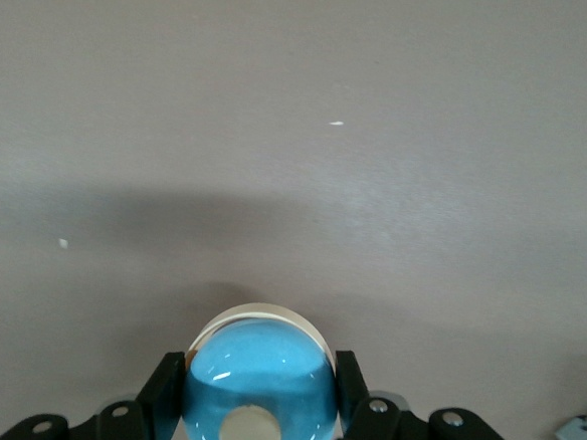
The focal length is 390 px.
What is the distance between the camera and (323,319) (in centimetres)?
21.9

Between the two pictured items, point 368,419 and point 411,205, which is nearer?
point 368,419

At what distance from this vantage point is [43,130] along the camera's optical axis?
0.695 ft

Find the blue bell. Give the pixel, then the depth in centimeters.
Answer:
(259, 388), 12.7 centimeters

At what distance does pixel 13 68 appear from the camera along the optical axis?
0.691 feet

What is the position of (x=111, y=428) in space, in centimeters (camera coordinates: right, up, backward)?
(-4.9, -5.6, -10.2)

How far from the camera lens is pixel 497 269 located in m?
0.22

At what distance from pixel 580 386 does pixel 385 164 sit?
0.566ft

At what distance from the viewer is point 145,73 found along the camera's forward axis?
21.4 cm

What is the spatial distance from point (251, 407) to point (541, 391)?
192 millimetres

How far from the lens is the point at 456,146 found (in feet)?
0.72

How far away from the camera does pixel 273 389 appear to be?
127 millimetres

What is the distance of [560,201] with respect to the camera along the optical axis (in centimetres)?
22.4

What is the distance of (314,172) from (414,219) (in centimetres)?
6.3

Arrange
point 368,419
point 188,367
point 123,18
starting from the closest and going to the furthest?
point 368,419 → point 188,367 → point 123,18

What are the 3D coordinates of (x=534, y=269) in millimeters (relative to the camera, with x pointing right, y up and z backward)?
(138, -29, -224)

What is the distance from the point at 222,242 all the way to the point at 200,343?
0.08 m
